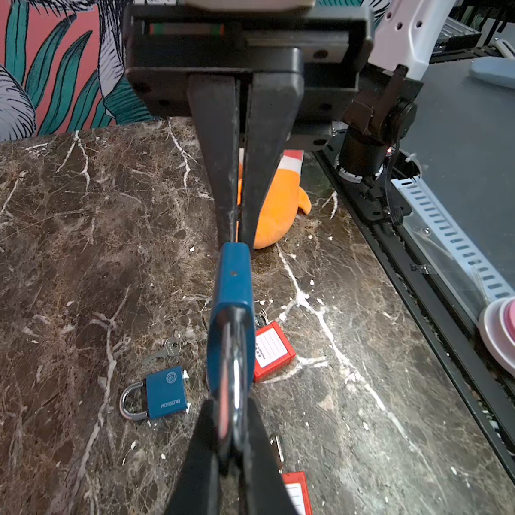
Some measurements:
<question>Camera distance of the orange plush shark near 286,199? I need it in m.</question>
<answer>0.363 m</answer>
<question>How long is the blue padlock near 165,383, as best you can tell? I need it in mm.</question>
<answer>64 mm</answer>
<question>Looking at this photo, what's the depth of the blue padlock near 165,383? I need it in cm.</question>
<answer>27.6 cm</answer>
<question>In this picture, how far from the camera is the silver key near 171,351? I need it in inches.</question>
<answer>12.0 in</answer>
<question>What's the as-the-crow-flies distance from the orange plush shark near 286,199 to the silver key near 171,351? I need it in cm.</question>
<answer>21.4 cm</answer>
